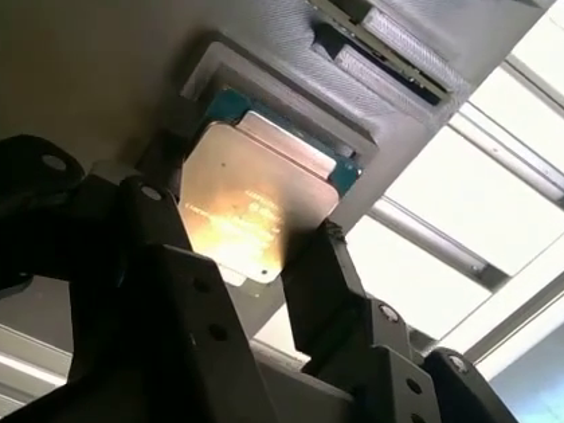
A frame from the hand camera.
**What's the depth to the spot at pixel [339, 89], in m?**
0.158

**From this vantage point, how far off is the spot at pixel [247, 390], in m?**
0.071

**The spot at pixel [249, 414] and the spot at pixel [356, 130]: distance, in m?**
0.106

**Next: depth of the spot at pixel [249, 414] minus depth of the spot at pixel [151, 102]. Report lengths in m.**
-0.088

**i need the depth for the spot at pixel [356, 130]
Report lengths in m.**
0.158

